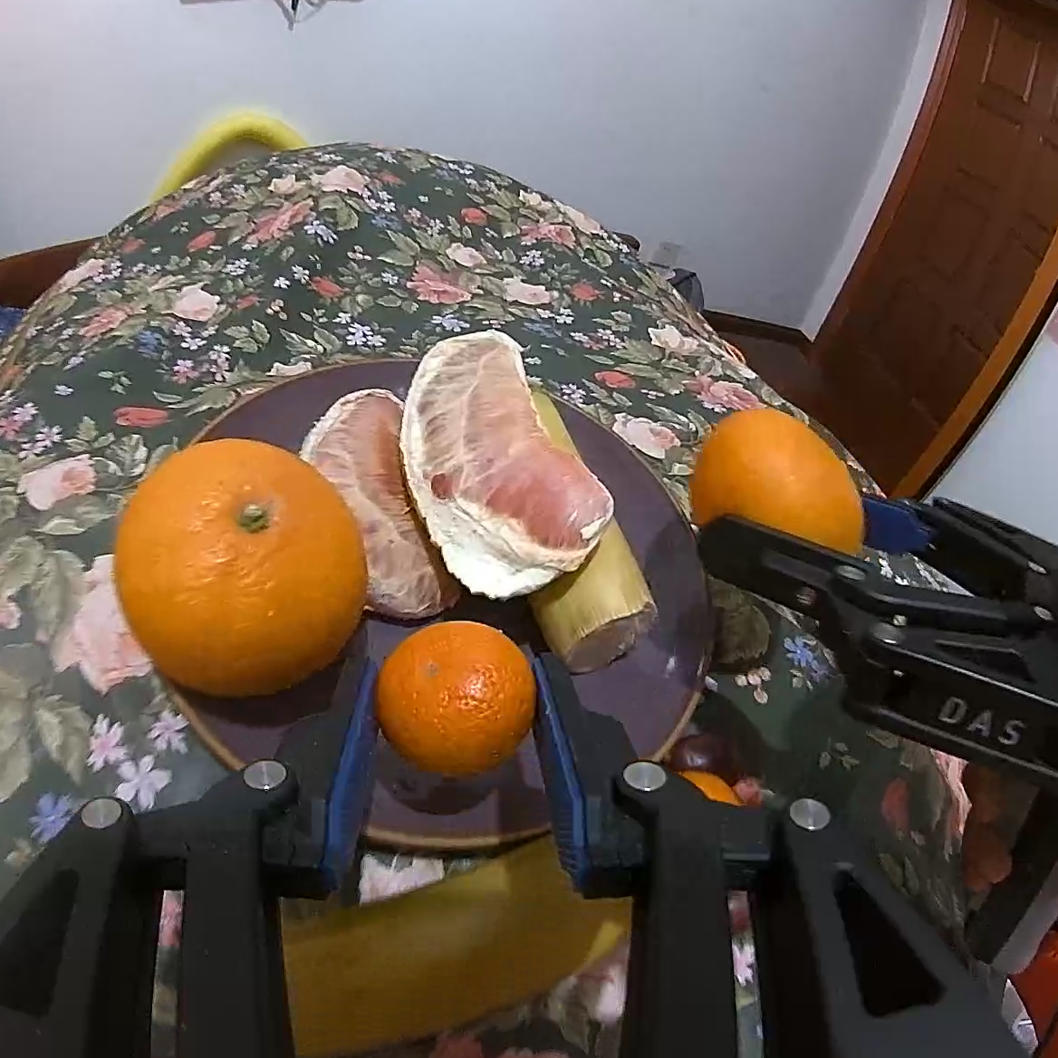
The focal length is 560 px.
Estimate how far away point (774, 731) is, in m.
0.17
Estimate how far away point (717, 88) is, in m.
1.08
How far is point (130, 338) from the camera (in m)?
0.27
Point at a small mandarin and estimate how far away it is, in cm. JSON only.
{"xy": [454, 697], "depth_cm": 10.2}
